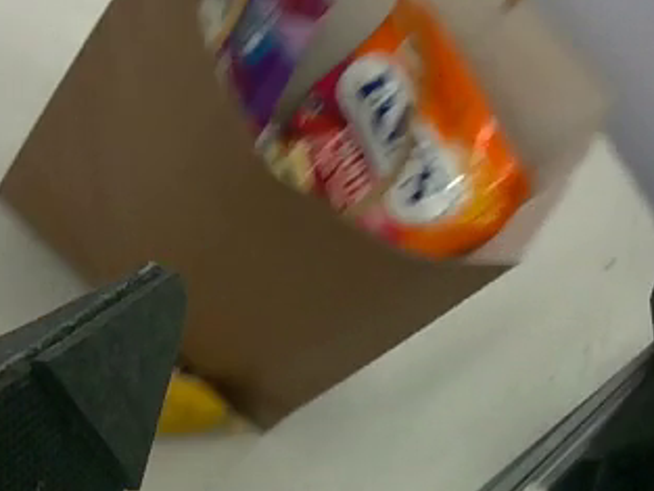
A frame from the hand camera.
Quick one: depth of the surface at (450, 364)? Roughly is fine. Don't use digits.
sixty centimetres
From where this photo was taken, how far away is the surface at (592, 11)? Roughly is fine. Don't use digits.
eighty-six centimetres
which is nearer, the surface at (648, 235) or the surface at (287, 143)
the surface at (287, 143)
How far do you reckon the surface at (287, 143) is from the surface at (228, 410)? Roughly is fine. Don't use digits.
eighteen centimetres
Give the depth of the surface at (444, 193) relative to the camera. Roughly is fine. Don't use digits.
thirty-six centimetres
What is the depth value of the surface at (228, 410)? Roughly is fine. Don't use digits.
fifty-one centimetres
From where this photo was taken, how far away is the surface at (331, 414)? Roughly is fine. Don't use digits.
fifty-four centimetres
